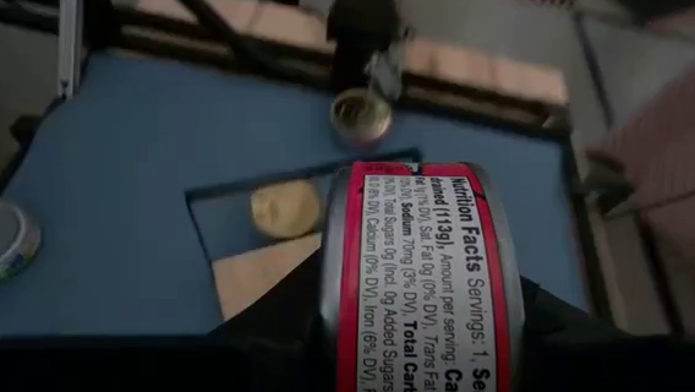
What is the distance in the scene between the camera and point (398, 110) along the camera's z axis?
61.7 cm

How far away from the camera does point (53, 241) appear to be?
17.00 inches

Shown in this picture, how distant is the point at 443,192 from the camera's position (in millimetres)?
83

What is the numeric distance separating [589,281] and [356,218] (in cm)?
56.1

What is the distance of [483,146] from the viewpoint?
61.1 cm

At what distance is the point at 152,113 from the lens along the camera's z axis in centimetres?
53.5

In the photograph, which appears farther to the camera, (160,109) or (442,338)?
(160,109)

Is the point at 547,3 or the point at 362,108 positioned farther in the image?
the point at 547,3

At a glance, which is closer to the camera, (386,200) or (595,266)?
(386,200)

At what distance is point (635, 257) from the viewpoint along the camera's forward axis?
1622 millimetres

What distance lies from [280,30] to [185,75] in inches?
7.02

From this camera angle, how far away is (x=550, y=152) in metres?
0.629

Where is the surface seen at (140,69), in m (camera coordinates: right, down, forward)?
(-0.294, -0.180, 0.569)

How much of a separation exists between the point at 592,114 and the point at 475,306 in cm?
235.1

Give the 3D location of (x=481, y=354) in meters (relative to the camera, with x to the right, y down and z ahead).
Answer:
(0.022, 0.026, 0.064)

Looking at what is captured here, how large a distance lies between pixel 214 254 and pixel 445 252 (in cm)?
42.2

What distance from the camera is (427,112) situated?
2.051 feet
